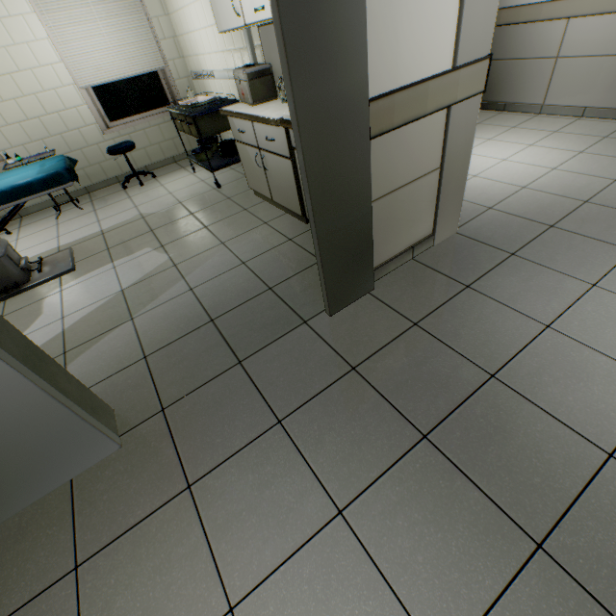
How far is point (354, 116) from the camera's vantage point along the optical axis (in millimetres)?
1431

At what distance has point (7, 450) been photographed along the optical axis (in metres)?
1.30

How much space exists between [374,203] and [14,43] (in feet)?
17.6

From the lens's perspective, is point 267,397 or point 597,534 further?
point 267,397

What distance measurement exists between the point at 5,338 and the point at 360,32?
6.19 ft

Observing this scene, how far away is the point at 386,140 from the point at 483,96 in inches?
171

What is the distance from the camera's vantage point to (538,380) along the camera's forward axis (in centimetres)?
152

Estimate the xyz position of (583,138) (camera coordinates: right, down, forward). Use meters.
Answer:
(3.07, -1.89, 3.43)

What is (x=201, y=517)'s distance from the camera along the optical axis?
1.34m

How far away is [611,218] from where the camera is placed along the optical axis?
2330 millimetres

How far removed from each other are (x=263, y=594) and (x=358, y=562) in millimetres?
364

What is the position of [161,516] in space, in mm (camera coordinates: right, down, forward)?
(-651, 924, 1366)

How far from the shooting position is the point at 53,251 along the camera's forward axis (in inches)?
143

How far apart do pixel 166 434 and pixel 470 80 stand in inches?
102

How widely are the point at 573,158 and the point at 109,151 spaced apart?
5.86m

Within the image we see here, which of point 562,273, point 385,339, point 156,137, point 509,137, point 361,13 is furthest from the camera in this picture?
point 156,137

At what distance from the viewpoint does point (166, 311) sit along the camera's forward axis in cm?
243

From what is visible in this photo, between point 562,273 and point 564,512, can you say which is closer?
point 564,512

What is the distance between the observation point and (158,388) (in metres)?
1.89

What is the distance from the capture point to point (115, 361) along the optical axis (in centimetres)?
212

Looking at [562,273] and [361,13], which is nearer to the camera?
[361,13]

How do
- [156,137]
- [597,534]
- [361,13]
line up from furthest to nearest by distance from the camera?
[156,137]
[361,13]
[597,534]

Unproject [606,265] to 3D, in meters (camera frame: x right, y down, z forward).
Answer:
(1.94, -0.28, 2.00)
